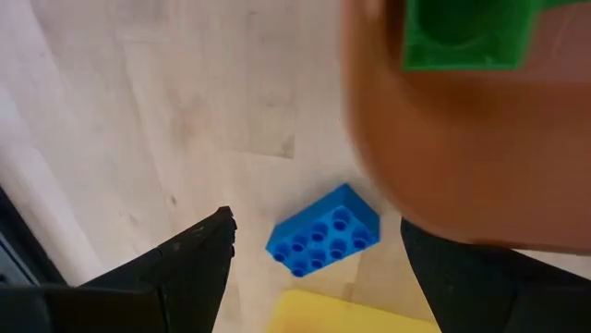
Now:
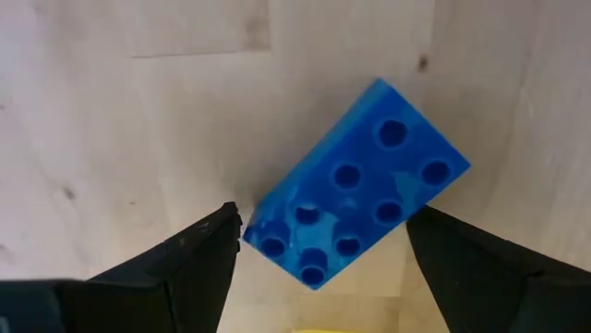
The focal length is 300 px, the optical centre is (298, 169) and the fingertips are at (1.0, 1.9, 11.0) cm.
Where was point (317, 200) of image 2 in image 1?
[302, 243]
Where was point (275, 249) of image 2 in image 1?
[280, 258]
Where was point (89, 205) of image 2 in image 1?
[183, 208]
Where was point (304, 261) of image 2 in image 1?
[295, 265]
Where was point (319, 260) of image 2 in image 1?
[302, 266]
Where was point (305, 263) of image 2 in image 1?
[295, 266]
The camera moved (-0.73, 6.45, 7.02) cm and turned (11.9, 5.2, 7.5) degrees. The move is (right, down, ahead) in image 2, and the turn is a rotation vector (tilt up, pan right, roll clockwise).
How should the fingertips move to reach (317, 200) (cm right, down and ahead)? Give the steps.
In image 1: (302, 243)
Lens distortion: small
With the camera's turn undone = (302, 243) rotated by (-11.9, -5.2, -7.5) degrees = (289, 314)
Disparity in y = 314 - 200 = 114 px
Pixels from centre = 314 - 169 = 145 px
Depth = (focal length × move down - pixels from centre × move ahead) / disparity = (300 × 6.45 - 145 × 7.02) / 114 = (1935 - 1017.9) / 114 = 917.1 / 114 = 8.0 cm
Right of the camera = (x - centre x) × depth / focal length = (317 - 298) × 8.0 / 300 = 0.5 cm
Down from the camera = (y - centre y) × depth / focal length = (200 - 169) × 8.0 / 300 = 0.8 cm
From the fingertips = (right, down, depth) - fingertips = (0.5, 0.8, 8.0) - (1.0, 1.9, 11.0) = (-0.5, -1.1, -3.0) cm
Between the fingers? no
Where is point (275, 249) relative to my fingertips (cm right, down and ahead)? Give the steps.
In image 1: (280, 258)
Lens distortion: small
With the camera's turn undone = (280, 258) rotated by (-11.9, -5.2, -7.5) degrees = (267, 336)
Disparity in y = 336 - 249 = 87 px
Pixels from centre = 336 - 169 = 167 px
Depth = (focal length × move down - pixels from centre × move ahead) / disparity = (300 × 6.45 - 167 × 7.02) / 87 = (1935 - 1172.34) / 87 = 762.66 / 87 = 8.8 cm
Right of the camera = (x - centre x) × depth / focal length = (275 - 298) × 8.8 / 300 = -0.7 cm
Down from the camera = (y - centre y) × depth / focal length = (249 - 169) × 8.8 / 300 = 2.3 cm
From the fingertips = (right, down, depth) - fingertips = (-0.7, 2.3, 8.8) - (1.0, 1.9, 11.0) = (-1.7, 0.4, -2.2) cm
Between the fingers? yes
